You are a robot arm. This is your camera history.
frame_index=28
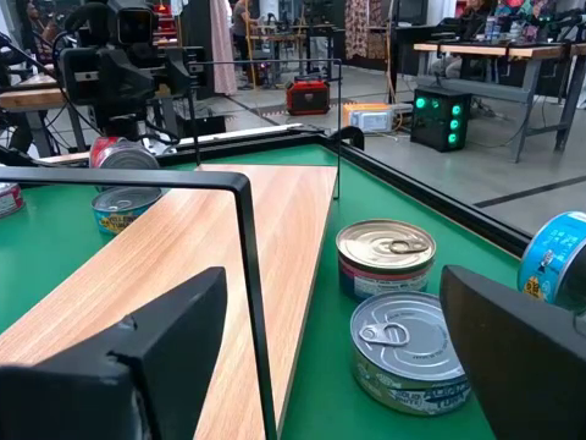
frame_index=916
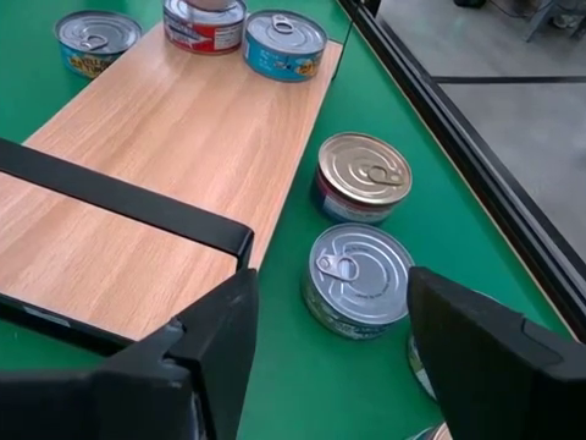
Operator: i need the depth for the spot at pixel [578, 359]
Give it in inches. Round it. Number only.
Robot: 2
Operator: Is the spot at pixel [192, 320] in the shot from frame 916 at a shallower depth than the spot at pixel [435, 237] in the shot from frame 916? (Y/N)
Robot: Y
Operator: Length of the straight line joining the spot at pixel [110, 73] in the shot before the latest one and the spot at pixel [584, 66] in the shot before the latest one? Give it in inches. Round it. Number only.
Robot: 155
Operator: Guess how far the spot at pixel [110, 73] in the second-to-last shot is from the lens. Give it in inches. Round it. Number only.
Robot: 19
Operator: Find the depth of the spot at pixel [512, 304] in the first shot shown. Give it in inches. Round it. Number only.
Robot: 3
